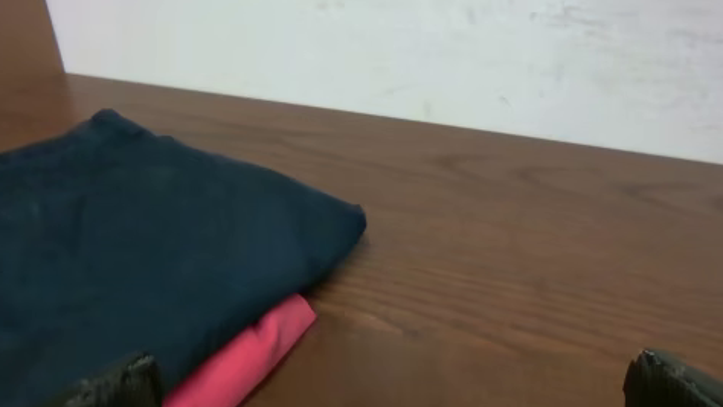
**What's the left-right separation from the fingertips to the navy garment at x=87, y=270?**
157 mm to the left

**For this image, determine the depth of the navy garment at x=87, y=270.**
251 mm

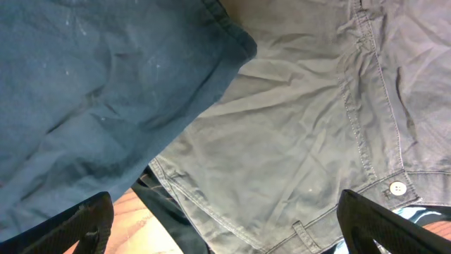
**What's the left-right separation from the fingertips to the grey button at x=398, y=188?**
201 mm to the right

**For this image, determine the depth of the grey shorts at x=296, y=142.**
259 mm

